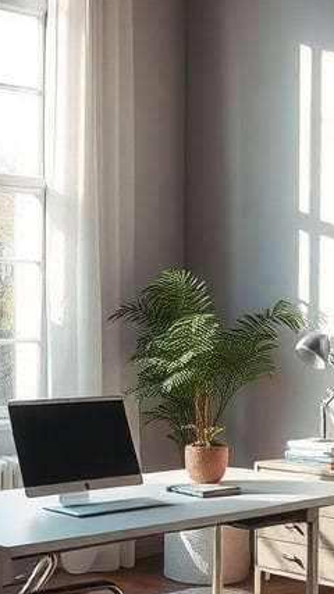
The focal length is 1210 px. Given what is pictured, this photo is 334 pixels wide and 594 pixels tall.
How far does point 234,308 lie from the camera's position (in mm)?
6280

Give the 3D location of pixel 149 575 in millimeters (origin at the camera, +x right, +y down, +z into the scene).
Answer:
(-86, 1367, 5887)

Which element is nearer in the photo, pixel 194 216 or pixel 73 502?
pixel 73 502

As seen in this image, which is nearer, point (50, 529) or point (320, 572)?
point (50, 529)

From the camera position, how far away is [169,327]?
593cm

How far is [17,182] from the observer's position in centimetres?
592

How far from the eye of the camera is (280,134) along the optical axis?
19.9 feet

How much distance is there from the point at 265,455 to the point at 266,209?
1237 mm

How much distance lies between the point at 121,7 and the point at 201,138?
794mm

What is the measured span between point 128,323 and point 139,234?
495mm

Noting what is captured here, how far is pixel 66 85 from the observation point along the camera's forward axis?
19.3 feet

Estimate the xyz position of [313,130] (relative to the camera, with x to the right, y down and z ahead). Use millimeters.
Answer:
(707, -799, 5912)

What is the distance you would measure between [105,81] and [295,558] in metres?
2.50

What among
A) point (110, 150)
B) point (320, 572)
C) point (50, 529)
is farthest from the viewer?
point (110, 150)

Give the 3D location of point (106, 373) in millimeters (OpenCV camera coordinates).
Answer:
(-300, 380, 6012)

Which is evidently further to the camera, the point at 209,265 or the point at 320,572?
the point at 209,265

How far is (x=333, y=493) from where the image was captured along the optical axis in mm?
3996

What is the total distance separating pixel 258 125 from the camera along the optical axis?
619 cm

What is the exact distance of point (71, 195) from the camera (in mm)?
5843

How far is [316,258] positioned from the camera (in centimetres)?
587

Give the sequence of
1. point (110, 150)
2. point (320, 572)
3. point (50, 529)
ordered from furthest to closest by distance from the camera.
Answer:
point (110, 150)
point (320, 572)
point (50, 529)

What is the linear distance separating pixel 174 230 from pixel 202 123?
58 cm

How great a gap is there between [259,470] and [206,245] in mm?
1705
